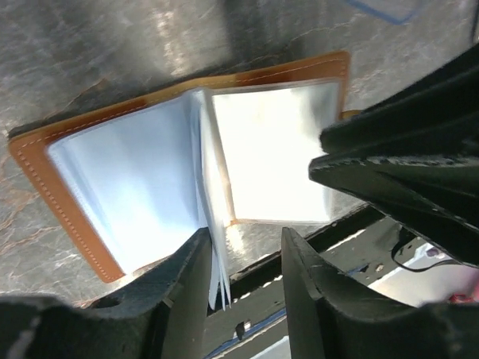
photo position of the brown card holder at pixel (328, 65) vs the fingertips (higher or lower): Higher.
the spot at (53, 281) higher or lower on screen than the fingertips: Lower.
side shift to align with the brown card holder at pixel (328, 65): 4.3 cm right.
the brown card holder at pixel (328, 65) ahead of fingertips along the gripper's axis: 8.5 cm.
